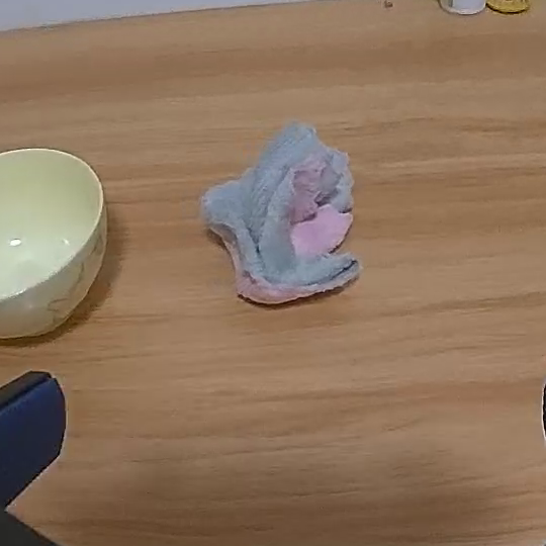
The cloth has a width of 8.1 centimetres.
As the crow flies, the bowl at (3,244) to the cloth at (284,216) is 16.9 centimetres.
